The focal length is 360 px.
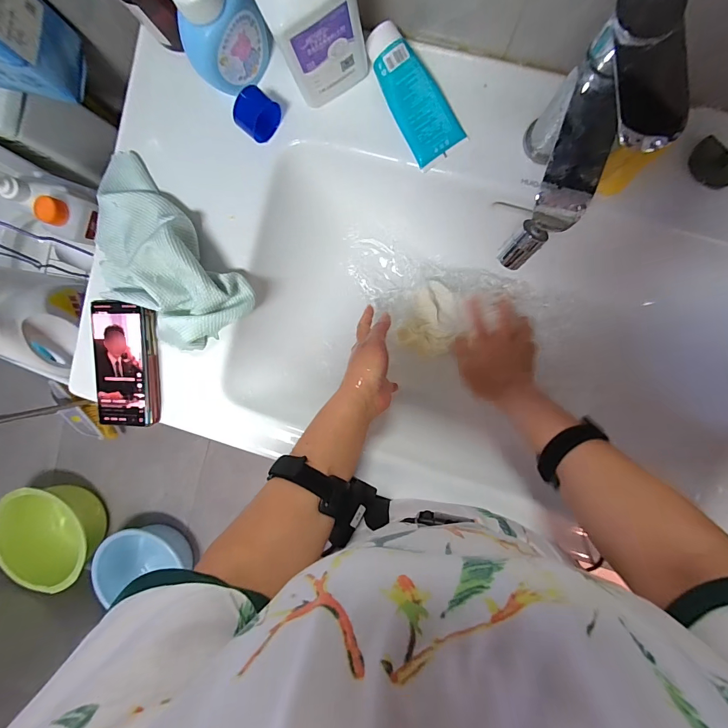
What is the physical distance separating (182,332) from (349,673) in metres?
0.389

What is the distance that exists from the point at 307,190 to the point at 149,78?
0.749 feet

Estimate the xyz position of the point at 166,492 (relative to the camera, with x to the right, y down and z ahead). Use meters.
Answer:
(-0.777, 0.504, 1.412)

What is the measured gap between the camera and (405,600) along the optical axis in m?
0.171

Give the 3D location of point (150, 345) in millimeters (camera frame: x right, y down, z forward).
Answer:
(-268, -23, 450)

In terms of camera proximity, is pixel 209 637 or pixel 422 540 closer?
pixel 209 637

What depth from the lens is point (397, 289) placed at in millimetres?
544

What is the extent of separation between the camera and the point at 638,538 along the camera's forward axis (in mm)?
273

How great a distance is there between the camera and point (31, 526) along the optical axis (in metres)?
1.306

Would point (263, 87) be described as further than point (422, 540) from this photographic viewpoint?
Yes

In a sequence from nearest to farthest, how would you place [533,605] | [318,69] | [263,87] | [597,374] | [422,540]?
[533,605] < [422,540] < [318,69] < [263,87] < [597,374]

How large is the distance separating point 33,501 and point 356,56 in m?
1.722

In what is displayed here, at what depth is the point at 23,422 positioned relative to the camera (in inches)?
59.13

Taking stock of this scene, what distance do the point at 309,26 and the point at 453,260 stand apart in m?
0.318

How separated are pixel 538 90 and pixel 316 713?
1.730 feet

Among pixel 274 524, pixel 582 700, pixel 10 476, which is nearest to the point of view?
pixel 582 700

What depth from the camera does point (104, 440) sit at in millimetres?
1300

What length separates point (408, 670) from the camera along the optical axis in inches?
5.77

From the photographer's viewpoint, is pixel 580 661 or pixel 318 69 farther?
pixel 318 69

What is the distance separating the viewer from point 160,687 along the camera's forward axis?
173 millimetres

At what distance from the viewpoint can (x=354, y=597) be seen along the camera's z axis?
17.0 cm

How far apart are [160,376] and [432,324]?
380 millimetres

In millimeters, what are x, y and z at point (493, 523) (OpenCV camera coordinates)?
(138, 170, 382)
